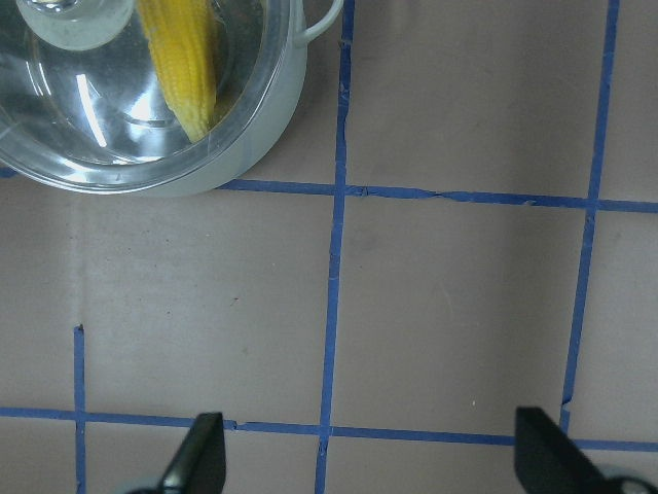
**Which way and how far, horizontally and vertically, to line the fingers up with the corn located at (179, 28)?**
Shift 4.8 in left and 7.6 in up.

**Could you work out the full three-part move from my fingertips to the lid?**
7.3 in left, 6.3 in up and 10.3 in forward from the fingertips.

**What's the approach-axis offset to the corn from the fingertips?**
8.1 in from the fingertips.

